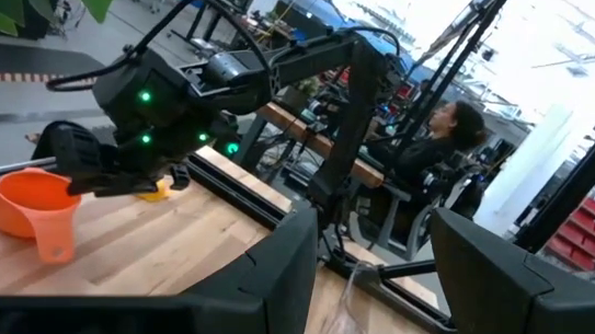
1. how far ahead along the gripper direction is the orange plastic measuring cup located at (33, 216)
~0.242 meters.
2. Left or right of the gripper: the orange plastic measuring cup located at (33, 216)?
Left.
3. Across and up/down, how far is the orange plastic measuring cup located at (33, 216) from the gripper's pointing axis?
Left 0.352 meters / down 0.128 meters.
